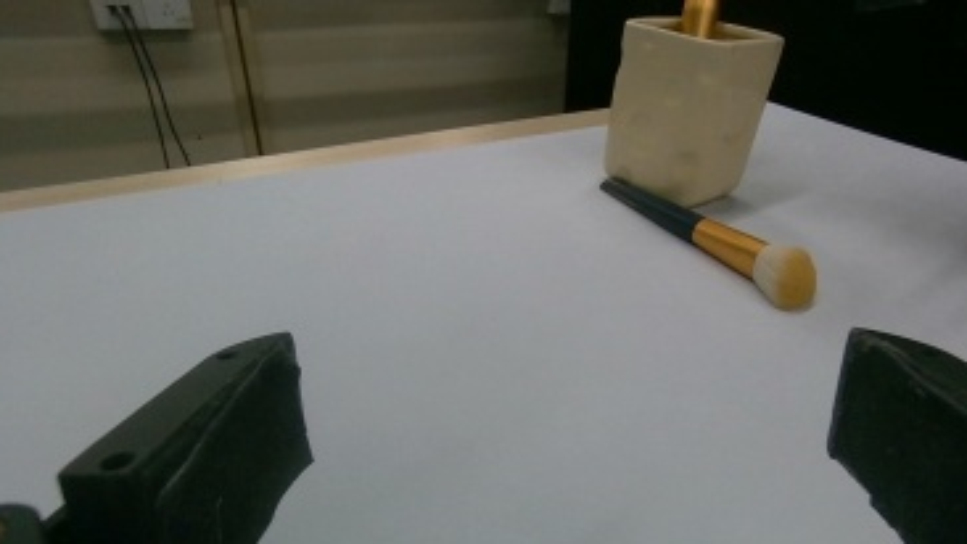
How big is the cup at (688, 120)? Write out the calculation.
Real size ≈ 9.6 cm
Endpoints: (674, 200), (702, 41)
Size in the image = sqrt((702 - 674)^2 + (200 - 41)^2) = 161 px
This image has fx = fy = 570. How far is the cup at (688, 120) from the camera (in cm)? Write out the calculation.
Depth = focal length * real size / size in the image = 570 * 9.6 / 161 = 34.0 cm
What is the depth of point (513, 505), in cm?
18.9
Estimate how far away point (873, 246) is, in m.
0.369
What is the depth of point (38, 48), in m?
1.070
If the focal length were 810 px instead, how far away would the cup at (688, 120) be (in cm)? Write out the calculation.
Depth = focal length * real size / size in the image = 810 * 9.6 / 161 = 48.3 cm
